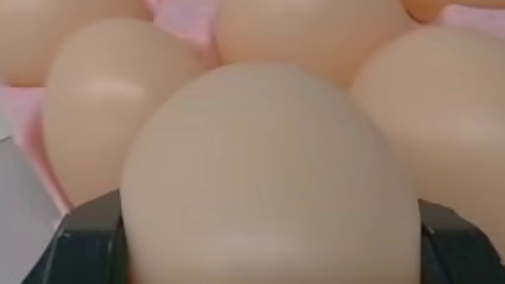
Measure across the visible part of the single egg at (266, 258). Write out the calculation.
Real size ≈ 3.2 cm
Endpoints: (131, 269), (419, 246)
Size in the image = sqrt((419 - 131)^2 + (269 - 246)^2) = 289 px
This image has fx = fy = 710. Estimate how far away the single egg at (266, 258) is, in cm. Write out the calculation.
Distance from the camera = focal length * real size / size in the image = 710 * 3.2 / 289 = 7.9 cm
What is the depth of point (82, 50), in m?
0.14
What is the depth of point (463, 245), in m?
0.08
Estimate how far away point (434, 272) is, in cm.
7.5
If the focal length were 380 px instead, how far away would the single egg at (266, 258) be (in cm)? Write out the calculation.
Distance from the camera = focal length * real size / size in the image = 380 * 3.2 / 289 = 4.2 cm
